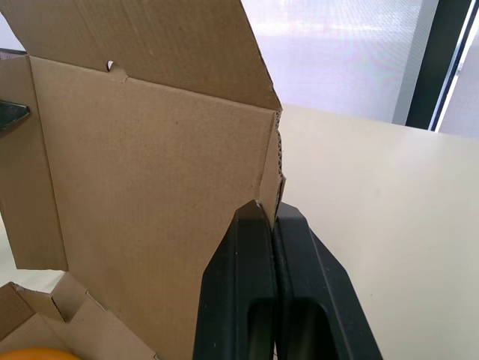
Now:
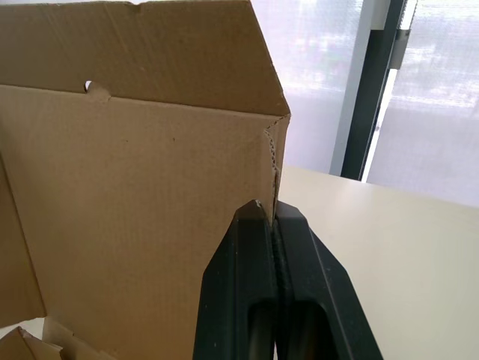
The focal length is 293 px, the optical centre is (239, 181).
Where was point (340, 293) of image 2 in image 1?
on the gripper
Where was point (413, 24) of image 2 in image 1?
out of view
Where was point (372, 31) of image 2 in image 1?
out of view
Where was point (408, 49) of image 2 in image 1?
out of view
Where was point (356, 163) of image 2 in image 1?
[426, 112]
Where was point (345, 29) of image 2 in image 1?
out of view
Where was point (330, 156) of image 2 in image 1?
[394, 106]
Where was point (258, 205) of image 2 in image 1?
on the gripper
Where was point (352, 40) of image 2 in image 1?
out of view
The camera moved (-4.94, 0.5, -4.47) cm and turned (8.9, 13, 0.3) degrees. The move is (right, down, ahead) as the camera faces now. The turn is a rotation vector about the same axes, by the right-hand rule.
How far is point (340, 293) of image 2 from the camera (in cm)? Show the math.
In image 1: it moves with the camera, so can't triangulate
Estimated depth ≈ 6.0 cm
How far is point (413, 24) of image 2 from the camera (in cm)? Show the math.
In image 1: out of view, so can't triangulate
Estimated depth ≈ 53.2 cm
